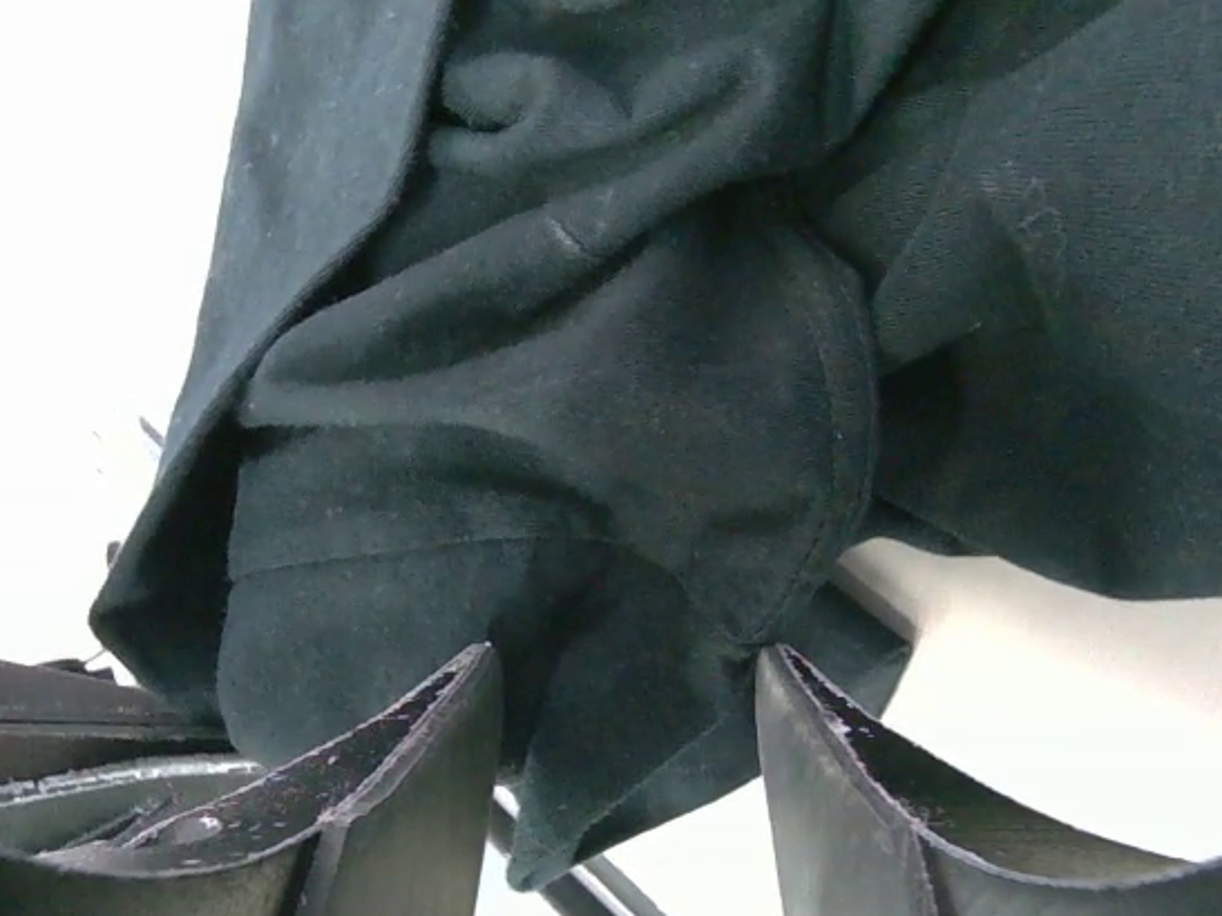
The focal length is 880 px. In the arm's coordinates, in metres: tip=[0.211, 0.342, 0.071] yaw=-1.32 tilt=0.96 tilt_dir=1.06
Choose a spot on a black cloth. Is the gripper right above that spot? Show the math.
Black cloth: pixel (602, 296)
Where the gripper would land: (631, 661)
Offset right in the picture ≈ -0.003 m
Offset up in the picture ≈ 0.060 m
Picture right, in the arm's axes = (cos(yaw), sin(yaw)) = (cos(-1.32), sin(-1.32)) = (0.248, -0.969)
Picture up, in the arm's axes = (-sin(yaw), cos(yaw)) = (0.969, 0.248)
Move = offset right × picture right + offset up × picture up = -0.003 × (0.248, -0.969) + 0.060 × (0.969, 0.248) = (0.057, 0.018) m
New position = tip + move = (0.211, 0.342) + (0.057, 0.018) = (0.268, 0.360) m
Length of the move = √(0.057² + 0.018²) = 0.060 m
Lined up (within 0.02 m)? 0.060 ≥ 0.02, so no
